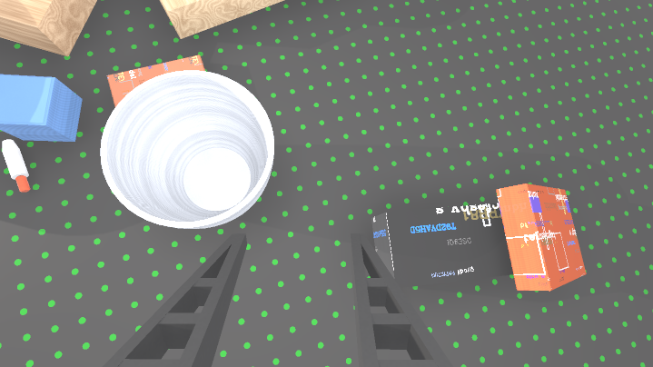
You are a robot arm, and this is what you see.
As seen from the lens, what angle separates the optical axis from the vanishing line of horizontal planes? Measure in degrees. around 75°
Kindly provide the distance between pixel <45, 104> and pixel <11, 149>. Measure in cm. around 4.7 cm
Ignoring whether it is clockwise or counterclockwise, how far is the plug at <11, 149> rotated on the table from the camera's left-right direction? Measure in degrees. around 63°
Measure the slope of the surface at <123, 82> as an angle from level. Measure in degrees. around 0°
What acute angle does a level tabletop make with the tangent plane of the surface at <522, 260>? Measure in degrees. around 58°
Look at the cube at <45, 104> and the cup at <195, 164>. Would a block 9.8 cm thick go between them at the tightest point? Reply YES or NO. NO
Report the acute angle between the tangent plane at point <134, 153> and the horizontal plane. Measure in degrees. around 82°
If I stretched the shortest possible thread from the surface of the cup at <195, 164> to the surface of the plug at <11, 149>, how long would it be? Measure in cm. around 8.9 cm
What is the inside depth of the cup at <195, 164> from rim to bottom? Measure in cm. around 7.7 cm
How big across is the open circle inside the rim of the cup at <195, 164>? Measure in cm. around 7.9 cm
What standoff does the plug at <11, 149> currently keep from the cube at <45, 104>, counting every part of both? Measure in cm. around 0.4 cm
